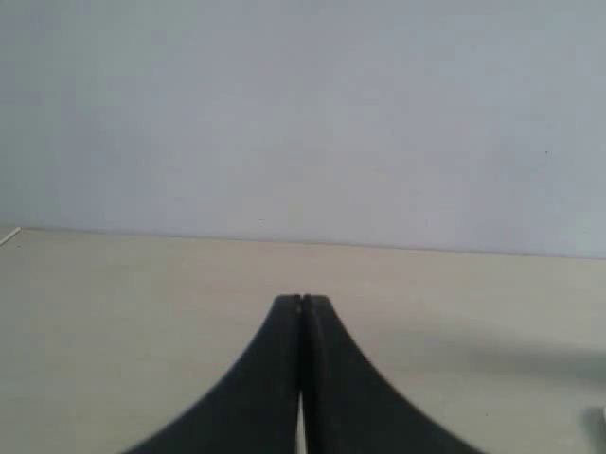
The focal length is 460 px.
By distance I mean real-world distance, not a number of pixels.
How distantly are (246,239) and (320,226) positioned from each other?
11.3 cm

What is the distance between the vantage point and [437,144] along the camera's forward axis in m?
0.639

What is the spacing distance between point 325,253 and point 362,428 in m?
0.620

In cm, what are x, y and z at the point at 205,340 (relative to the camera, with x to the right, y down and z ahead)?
(-9.7, 13.7, 47.5)

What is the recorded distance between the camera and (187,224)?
2.261 feet

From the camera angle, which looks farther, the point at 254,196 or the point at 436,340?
the point at 254,196

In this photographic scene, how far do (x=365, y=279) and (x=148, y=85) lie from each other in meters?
0.377

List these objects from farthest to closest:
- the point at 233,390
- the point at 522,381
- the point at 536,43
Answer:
the point at 536,43, the point at 522,381, the point at 233,390

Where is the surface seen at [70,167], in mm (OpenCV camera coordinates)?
(-315, -52, 642)

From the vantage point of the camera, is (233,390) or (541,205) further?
(541,205)

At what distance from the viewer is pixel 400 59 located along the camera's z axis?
0.590 meters

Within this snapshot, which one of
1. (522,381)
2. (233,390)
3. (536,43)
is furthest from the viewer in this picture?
(536,43)

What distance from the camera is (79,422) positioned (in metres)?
0.372

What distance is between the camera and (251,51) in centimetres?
58.3

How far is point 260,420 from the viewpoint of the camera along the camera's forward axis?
0.211 feet

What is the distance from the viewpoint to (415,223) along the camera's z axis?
0.692 meters

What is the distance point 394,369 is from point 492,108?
369 millimetres

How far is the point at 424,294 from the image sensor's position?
1.943ft

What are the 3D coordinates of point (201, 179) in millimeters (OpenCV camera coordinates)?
(-141, -38, 657)

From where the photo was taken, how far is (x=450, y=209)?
0.684m

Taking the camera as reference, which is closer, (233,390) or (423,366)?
(233,390)

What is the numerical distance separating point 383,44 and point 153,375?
45.3 cm

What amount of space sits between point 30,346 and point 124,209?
257 mm
